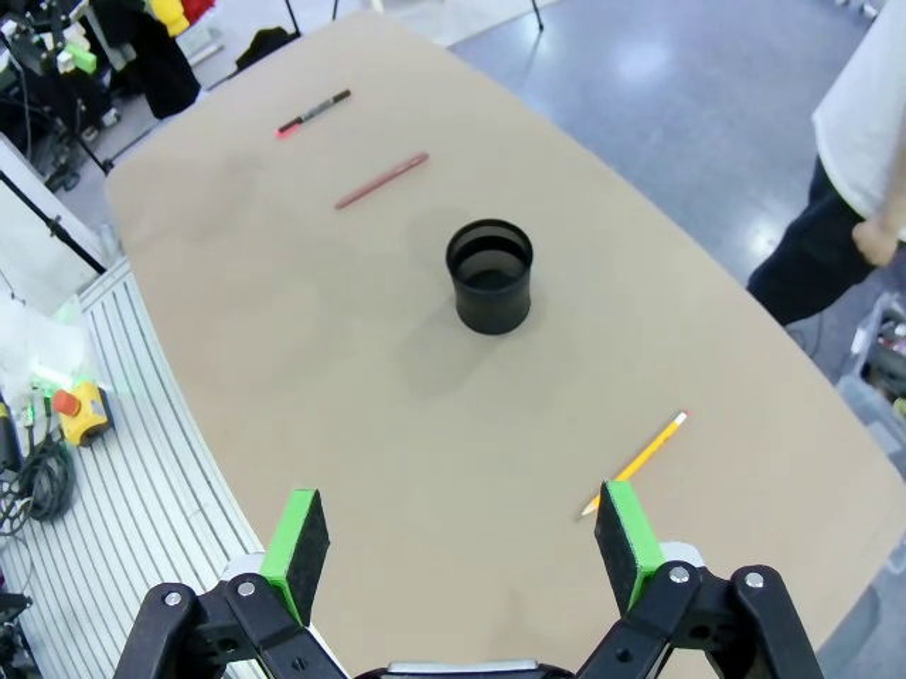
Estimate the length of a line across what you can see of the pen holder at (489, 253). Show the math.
True size ~ 12.0 cm
Edge pixels: (489, 219), (489, 334)
Apparent size = 334 - 219 = 115 px
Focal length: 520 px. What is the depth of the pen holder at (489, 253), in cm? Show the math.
Distance from the camera = focal length * true size / apparent size = 520 * 12.0 / 115 = 54.3 cm
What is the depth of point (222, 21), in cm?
249.1
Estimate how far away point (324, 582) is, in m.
0.47
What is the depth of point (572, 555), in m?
0.46
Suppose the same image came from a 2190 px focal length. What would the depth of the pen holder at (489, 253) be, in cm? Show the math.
Distance from the camera = focal length * true size / apparent size = 2190 * 12.0 / 115 = 228.5 cm
